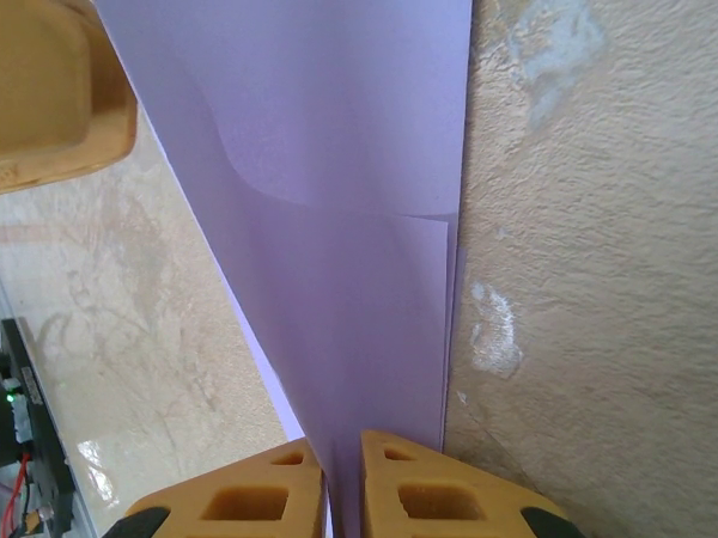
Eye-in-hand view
- What is the distance that the fingertips are from the curled sheet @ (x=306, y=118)?
- 6.6 cm
